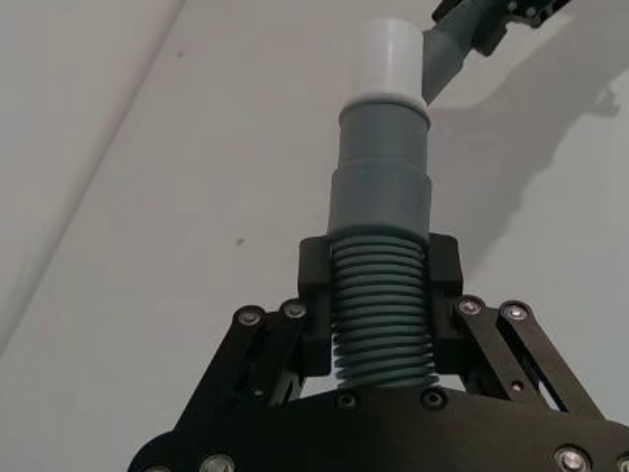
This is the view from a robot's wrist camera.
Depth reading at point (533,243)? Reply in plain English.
Somewhere near 340 mm.
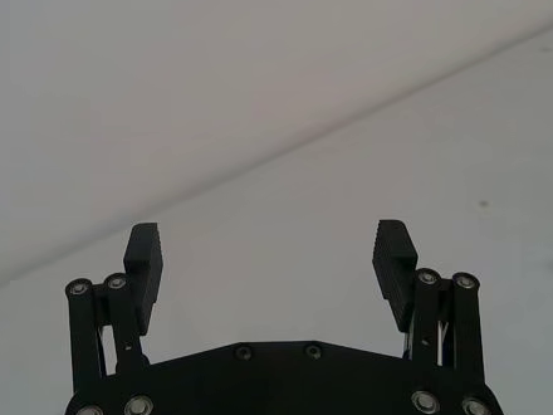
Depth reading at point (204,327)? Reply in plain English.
Somewhere near 318 mm.
